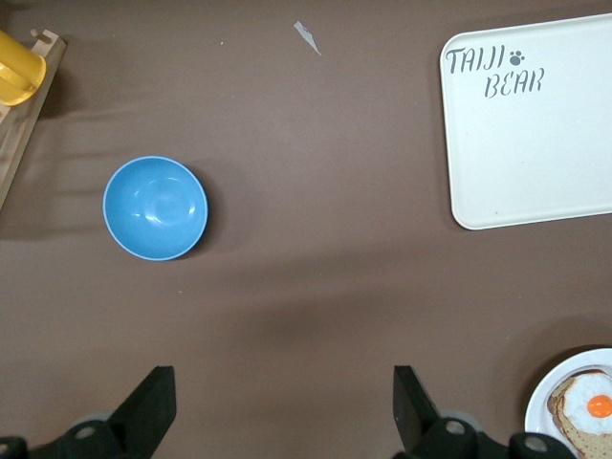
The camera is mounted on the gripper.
Relative to the camera, the white plate near x=528, y=88 sits at a depth of 50.3cm.
The breadth of the blue bowl near x=156, y=206 is about 13.1cm.
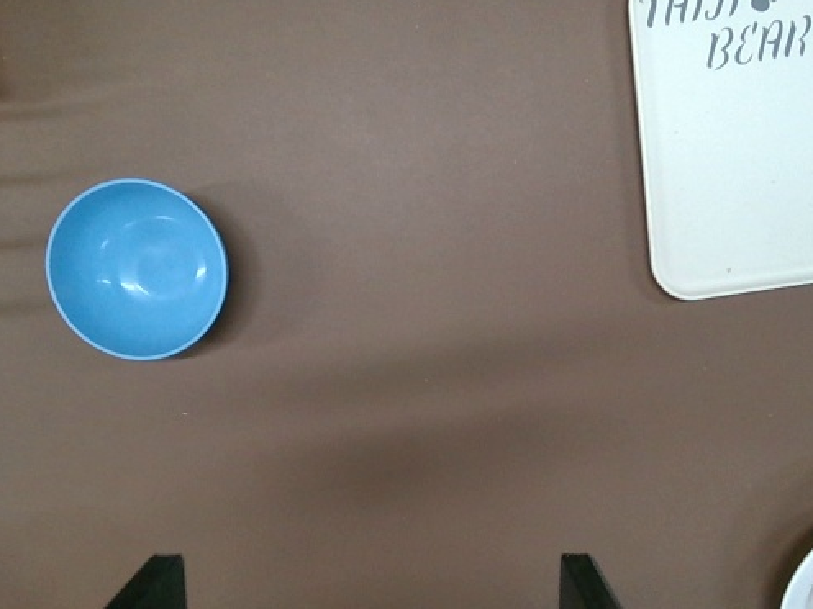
Relative to the camera, the blue bowl near x=135, y=254 sits at a depth of 50.7cm.
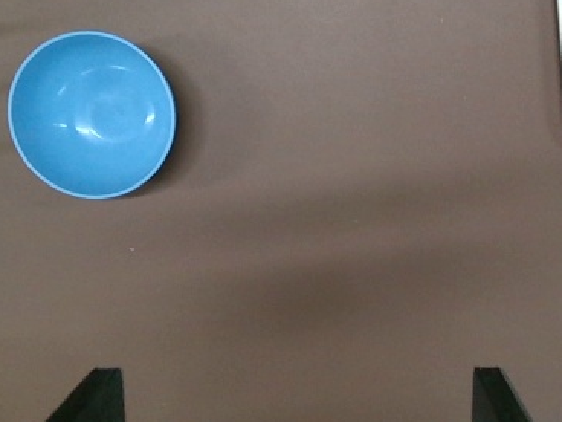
Relative to the camera, the blue bowl near x=90, y=103 sits at a depth of 51.2cm.
